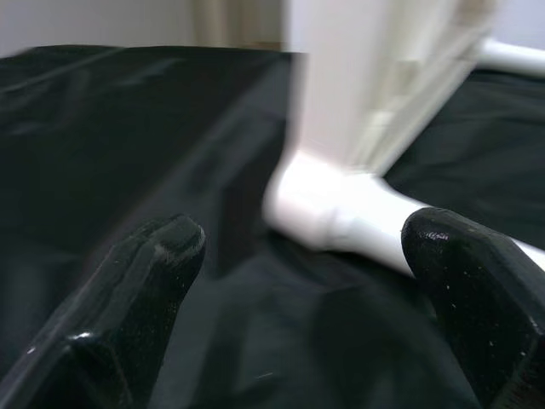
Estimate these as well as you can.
If I'm looking through this camera, how far away is the point at (477, 241) in centimetres? Approximately 7.2 cm.
Say how far the point at (477, 241) is from the point at (447, 331). Measure in centimetres. Approximately 2.5 cm.
How much further away from here is the point at (193, 145) than the point at (164, 232) in centimetres? Approximately 20.0 cm.
What's the distance to the point at (447, 331) from the camera position in centimetres? Approximately 8.2 cm.
How far does the camera sit from the point at (135, 275) in centimetres? Approximately 6.6 cm.
From this vantage point, how far off is the point at (234, 379) in centimetres? Approximately 12.5 cm.
Please tell me the depth of the point at (384, 313) as seen from the camera. Measure in centimetres. Approximately 14.6 cm.
